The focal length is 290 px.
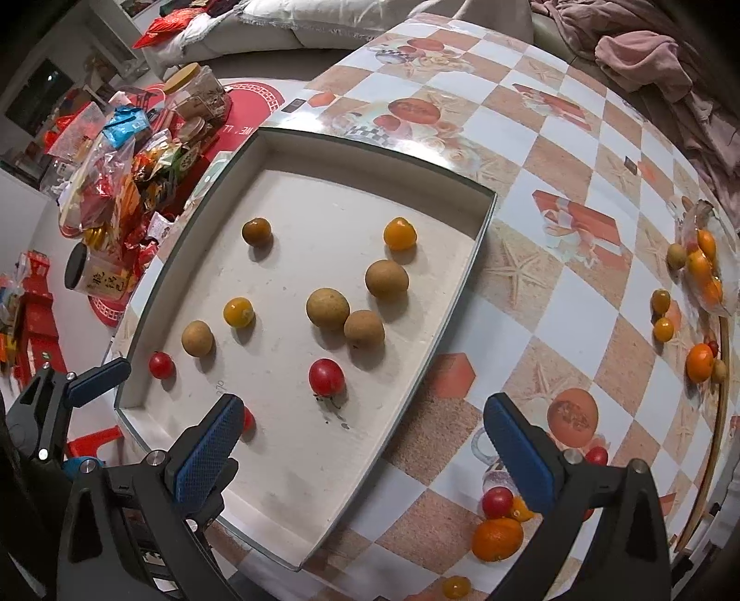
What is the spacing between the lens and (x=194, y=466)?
0.212ft

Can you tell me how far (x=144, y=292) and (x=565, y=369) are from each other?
0.379 m

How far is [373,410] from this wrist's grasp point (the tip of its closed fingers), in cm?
5.2

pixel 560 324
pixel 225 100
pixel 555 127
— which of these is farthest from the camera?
pixel 225 100

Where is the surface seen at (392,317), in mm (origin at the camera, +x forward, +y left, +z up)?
(185, -19, -1)

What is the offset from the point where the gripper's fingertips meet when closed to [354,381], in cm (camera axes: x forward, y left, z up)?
(5.1, 0.7, -0.6)

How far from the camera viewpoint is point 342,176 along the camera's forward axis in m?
0.212

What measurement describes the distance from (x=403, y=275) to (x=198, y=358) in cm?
17.0

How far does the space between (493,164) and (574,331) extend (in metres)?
0.149

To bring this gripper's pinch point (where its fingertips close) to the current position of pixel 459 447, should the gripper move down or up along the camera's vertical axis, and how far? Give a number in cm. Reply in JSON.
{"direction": "down", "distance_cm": 5.0}

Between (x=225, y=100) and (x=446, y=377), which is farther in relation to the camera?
(x=225, y=100)

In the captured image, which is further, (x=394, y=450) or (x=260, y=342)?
(x=260, y=342)

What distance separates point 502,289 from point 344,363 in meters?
0.119

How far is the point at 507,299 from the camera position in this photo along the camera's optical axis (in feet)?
0.582

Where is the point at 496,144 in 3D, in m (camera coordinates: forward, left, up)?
(0.200, -0.119, 0.153)

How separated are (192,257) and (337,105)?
207 mm

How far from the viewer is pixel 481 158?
20.0 centimetres

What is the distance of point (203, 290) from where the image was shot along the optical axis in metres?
0.211

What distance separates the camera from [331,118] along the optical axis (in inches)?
9.11

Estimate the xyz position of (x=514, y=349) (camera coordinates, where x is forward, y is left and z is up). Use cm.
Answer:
(17.1, -10.1, -2.3)

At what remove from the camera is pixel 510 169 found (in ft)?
0.636

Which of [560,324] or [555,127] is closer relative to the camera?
[560,324]

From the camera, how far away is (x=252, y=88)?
551 millimetres

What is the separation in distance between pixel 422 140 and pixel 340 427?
0.238m

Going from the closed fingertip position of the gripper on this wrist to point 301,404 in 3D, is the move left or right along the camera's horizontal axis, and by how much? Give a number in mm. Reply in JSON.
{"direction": "left", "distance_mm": 43}

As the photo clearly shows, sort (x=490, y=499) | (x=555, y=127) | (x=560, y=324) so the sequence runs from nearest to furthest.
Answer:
(x=490, y=499) < (x=560, y=324) < (x=555, y=127)

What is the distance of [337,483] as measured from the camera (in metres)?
0.169
